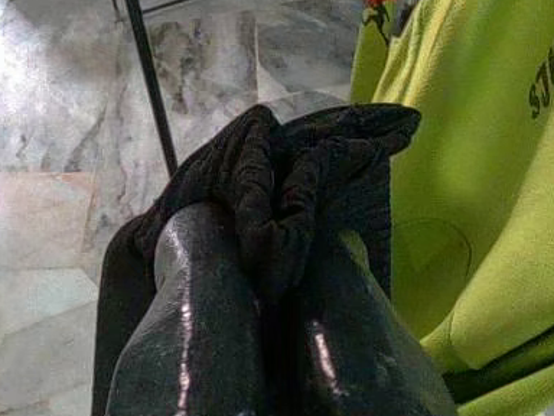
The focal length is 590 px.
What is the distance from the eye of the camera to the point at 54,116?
104.4cm

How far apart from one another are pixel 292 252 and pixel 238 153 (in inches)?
0.97

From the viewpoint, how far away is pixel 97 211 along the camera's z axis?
36.52 inches

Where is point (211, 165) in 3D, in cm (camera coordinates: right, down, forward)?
(-1.1, -0.7, 9.1)

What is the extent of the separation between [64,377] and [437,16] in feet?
2.349

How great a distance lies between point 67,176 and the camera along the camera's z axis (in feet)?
3.168

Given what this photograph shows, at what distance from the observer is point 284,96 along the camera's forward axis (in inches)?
43.54

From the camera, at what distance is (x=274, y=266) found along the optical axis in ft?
0.221

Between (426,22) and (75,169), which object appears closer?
(426,22)

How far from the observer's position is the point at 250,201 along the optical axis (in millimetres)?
75

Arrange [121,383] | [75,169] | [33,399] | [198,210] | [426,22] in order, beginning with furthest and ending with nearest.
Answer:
[75,169] > [33,399] > [426,22] > [198,210] > [121,383]

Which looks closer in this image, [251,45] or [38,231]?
[38,231]

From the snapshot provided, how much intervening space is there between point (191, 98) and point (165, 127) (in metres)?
0.325

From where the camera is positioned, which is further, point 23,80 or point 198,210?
point 23,80

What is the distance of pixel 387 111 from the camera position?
9.7 cm

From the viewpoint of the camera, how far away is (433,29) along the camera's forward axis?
23.9 cm

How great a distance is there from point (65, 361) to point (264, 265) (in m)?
0.805

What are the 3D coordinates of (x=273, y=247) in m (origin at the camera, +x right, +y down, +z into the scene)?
(-0.001, 0.005, 0.068)

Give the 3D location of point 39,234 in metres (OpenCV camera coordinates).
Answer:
(-0.380, 0.043, 0.898)

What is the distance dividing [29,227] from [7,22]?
1.817ft

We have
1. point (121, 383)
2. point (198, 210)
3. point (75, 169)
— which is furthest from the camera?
point (75, 169)

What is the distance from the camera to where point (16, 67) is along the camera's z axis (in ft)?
3.671
